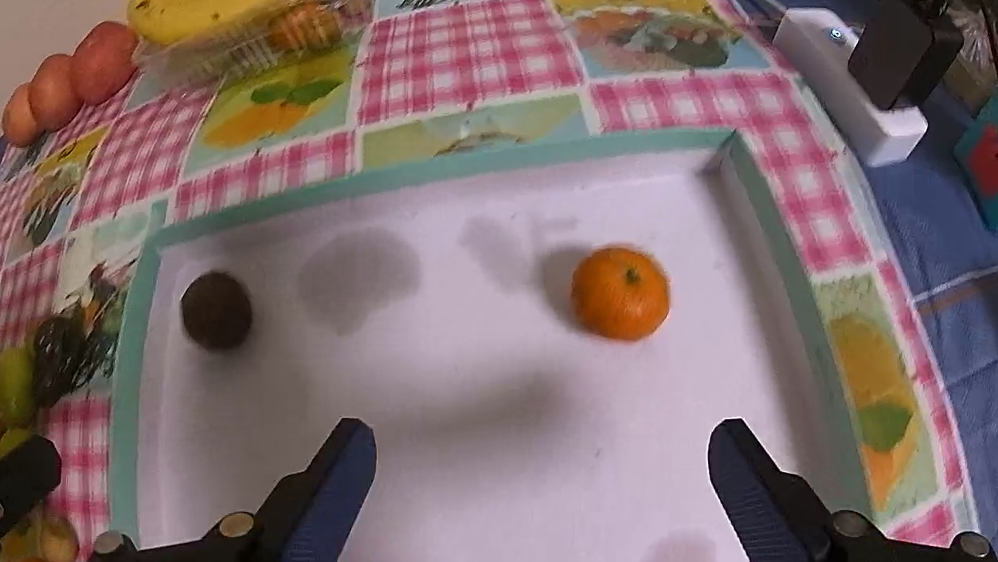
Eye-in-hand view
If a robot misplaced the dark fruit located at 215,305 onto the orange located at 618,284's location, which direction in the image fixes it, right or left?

left

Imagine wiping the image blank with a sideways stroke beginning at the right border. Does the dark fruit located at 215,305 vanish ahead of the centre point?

no

